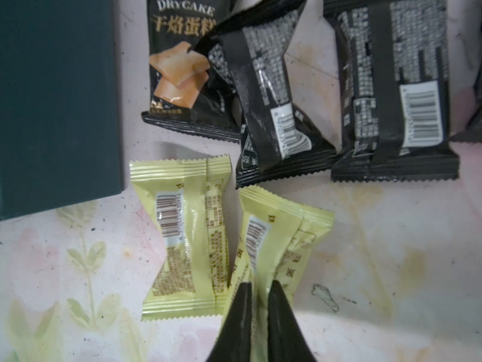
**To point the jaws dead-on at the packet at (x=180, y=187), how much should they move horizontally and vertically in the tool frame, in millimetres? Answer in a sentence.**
Move the gripper 41 mm to the left and 35 mm up.

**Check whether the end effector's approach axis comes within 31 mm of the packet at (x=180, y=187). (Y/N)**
N

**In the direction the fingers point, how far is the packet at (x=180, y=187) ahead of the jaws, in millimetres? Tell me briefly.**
Estimated 31 mm.

